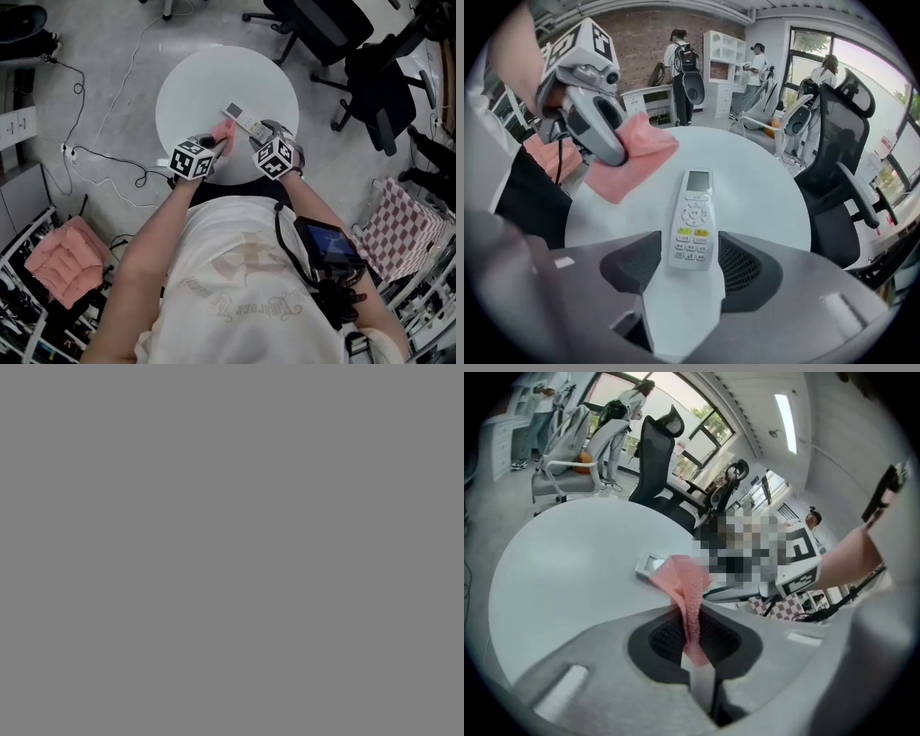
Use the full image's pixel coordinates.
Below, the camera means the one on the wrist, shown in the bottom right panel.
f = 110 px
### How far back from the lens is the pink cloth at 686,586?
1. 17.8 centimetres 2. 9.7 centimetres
2

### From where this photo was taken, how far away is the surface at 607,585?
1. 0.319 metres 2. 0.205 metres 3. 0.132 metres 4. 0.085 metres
3

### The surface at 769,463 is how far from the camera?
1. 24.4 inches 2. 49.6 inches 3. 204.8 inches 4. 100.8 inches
4

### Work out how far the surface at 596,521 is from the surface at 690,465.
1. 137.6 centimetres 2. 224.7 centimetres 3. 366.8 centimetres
3

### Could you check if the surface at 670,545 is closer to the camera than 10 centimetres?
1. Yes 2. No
2

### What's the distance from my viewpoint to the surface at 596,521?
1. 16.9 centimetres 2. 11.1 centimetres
1

